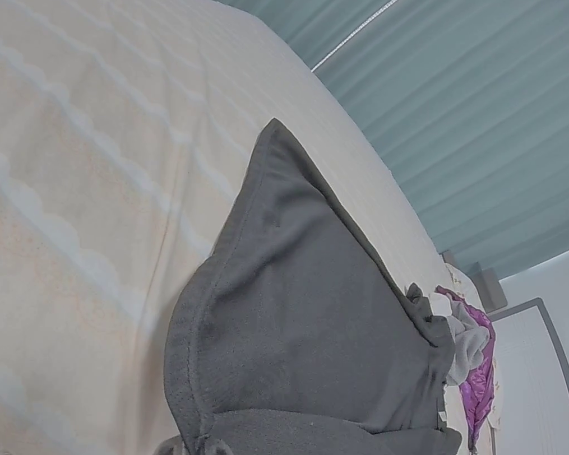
(1) Which one is closer up, the point at 421,187 or the point at 103,40?
Solution: the point at 103,40
(2) Please report the distance between the lens and the point at 109,423. Round it.
Solution: ~4 in
(3) In this picture, how far from the camera is the point at 345,247? Round it.
Solution: ~16 in
(4) Camera distance of the point at 203,184? Round it.
Solution: ~9 in
(5) how far away is the point at 151,443 from the camera in this shot
Round it.
Solution: ~4 in
(6) Give me the range from the camera to the point at 292,267. Round it.
Solution: ~10 in
